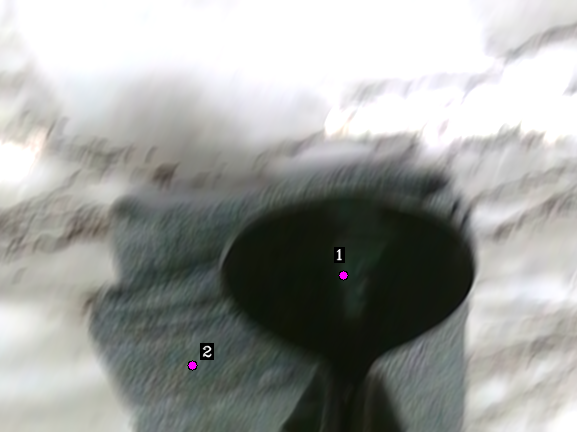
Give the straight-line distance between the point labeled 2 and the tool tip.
4.0cm
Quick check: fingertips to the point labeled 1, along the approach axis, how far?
0.7cm
